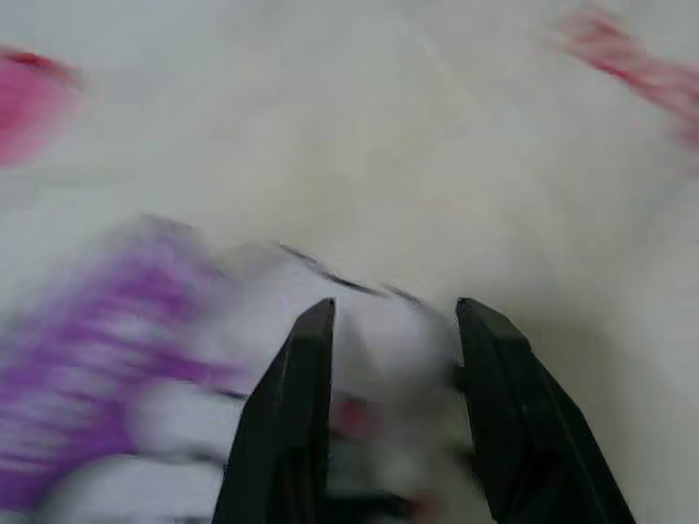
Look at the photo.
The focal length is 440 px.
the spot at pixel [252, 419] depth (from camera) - 7 centimeters
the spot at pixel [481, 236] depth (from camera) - 14 centimeters
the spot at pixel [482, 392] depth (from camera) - 9 centimeters
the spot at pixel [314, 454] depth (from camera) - 7 centimeters
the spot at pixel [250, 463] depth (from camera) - 7 centimeters
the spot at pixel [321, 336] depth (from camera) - 9 centimeters
